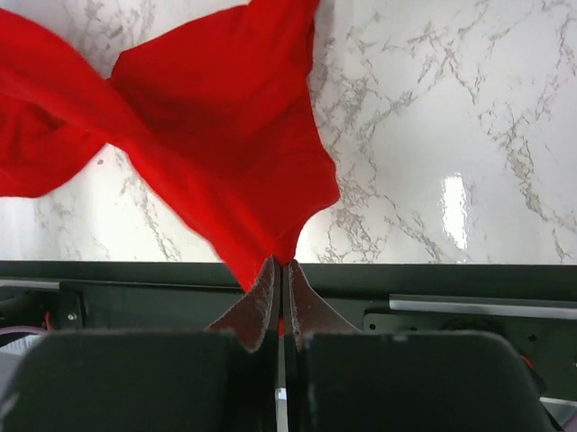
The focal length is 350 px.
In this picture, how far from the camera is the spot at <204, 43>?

386 millimeters.

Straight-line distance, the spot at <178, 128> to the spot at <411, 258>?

290 millimeters.

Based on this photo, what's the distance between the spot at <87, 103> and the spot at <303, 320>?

377 millimeters.

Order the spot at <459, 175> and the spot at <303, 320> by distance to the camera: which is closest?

The spot at <303, 320>.

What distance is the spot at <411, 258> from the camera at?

351 millimeters.

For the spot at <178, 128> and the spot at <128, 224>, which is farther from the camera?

The spot at <128, 224>.

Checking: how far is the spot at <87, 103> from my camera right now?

362 millimeters.

